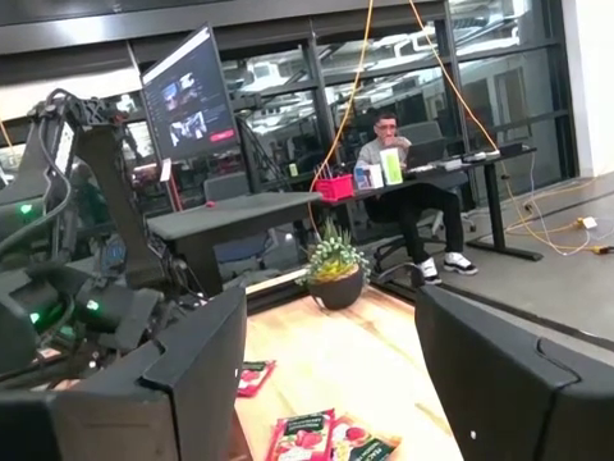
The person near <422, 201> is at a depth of 3.13 meters.
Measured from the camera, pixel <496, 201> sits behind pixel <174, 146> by 1.85 meters.
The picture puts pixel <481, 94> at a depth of 4.59 meters.
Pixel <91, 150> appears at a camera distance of 0.56 meters.
